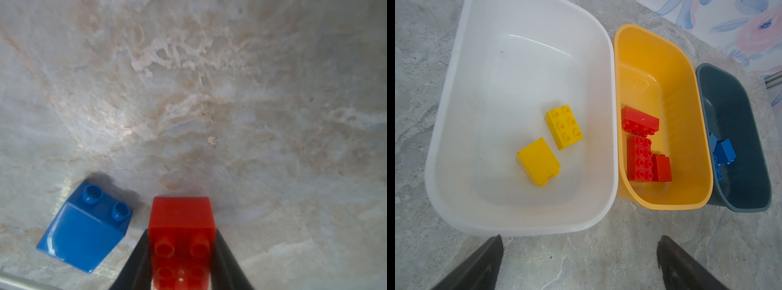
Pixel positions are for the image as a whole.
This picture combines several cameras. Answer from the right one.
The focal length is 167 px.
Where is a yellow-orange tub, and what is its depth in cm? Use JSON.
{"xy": [680, 61], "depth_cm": 28.7}
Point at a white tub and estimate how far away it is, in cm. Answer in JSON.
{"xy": [443, 151], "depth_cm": 13.0}
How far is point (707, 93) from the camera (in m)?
0.375
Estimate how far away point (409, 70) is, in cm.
18.2
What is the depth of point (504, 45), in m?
0.226
